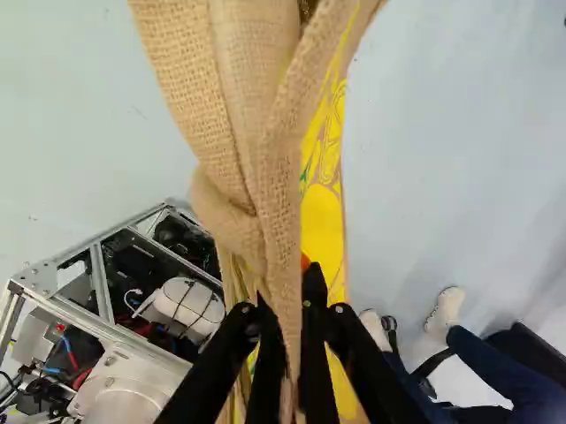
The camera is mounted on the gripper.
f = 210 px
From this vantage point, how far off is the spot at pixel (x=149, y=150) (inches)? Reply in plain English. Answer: Close to 30.0 in.
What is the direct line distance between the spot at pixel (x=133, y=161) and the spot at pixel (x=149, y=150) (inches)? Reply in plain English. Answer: About 3.1 in, straight-line.
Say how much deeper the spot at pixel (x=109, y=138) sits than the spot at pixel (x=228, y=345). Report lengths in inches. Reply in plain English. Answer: Roughly 25.0 in.
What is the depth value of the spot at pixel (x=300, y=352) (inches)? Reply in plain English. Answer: It's roughly 3.9 in from the lens.
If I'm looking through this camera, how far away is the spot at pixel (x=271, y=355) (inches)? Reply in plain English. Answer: It's 3.9 in away.
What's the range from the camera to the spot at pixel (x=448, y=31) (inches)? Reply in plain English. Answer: The spot at pixel (x=448, y=31) sits about 26.1 in away.
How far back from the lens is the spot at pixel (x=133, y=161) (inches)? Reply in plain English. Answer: 30.4 in.
